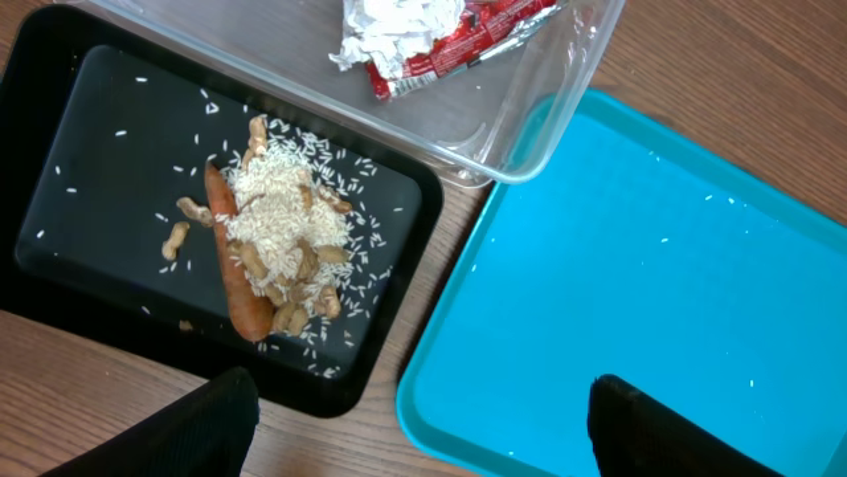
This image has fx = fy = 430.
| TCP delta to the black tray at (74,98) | Left by 237 millimetres, up by 31 millimetres and forward by 230 millimetres. |
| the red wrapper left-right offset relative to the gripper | Right by 44 millimetres. |
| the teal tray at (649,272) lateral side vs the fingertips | Right. |
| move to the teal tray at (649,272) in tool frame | Right by 183 millimetres, down by 105 millimetres and forward by 231 millimetres. |
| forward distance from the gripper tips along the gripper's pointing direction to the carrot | 171 millimetres. |
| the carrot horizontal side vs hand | Left. |
